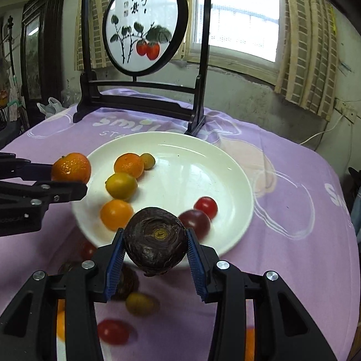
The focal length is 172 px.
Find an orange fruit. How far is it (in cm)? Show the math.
Location: (115, 214)
Edge pixels: (101, 221), (131, 206)
Size in the image = sqrt((131 - 101)**2 + (221 - 206)**2) = 34 px
Actual size ~ 3.9 cm
Distance from the camera = focal length * actual size / size in the image = 172 * 3.9 / 34 = 19.7 cm
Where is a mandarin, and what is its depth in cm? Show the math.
Location: (129, 164)
Edge pixels: (116, 160), (144, 168)
Size in the image = sqrt((144 - 116)**2 + (168 - 160)**2) = 29 px
Actual size ~ 4.3 cm
Distance from the camera = focal length * actual size / size in the image = 172 * 4.3 / 29 = 25.5 cm
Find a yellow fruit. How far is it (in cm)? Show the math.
Location: (121, 185)
Edge pixels: (108, 177), (133, 194)
Size in the image = sqrt((133 - 108)**2 + (194 - 177)**2) = 30 px
Actual size ~ 3.9 cm
Distance from the camera = focal length * actual size / size in the image = 172 * 3.9 / 30 = 22.4 cm
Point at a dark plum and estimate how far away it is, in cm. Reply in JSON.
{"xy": [195, 222], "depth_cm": 17.1}
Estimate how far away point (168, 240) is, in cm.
10.4
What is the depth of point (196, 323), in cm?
13.0
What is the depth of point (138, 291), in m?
0.155
